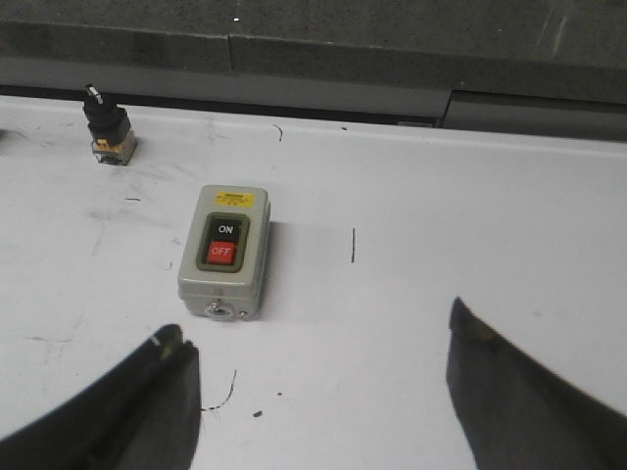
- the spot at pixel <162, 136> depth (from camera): 499 millimetres.
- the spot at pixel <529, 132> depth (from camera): 527 millimetres.
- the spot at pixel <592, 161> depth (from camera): 501 millimetres.
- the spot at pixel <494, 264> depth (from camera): 417 millimetres.
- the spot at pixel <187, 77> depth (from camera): 505 millimetres.
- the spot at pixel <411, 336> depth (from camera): 373 millimetres.
